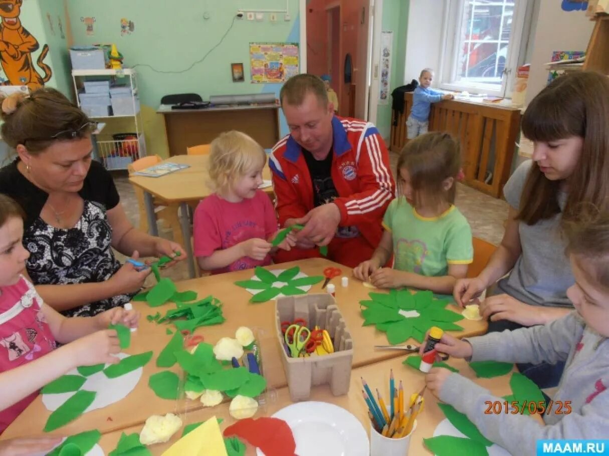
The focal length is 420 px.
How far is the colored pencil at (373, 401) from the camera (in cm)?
70.9
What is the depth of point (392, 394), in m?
0.712
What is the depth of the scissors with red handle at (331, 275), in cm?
135.8
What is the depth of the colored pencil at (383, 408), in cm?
71.2
